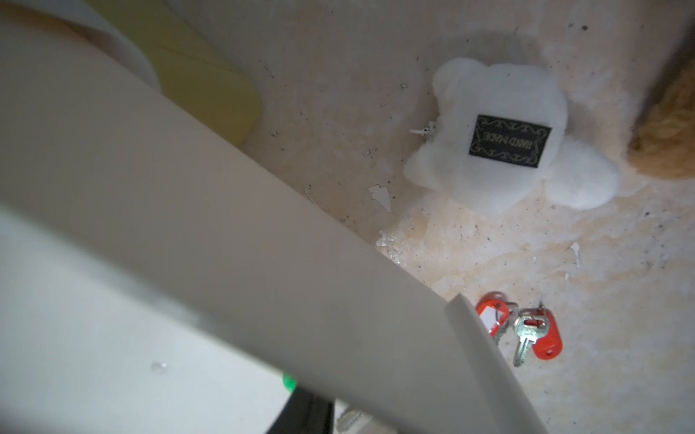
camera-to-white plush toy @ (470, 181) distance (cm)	12
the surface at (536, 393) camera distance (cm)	22
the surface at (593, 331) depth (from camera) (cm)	19
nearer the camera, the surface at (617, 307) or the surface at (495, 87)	surface at (495, 87)
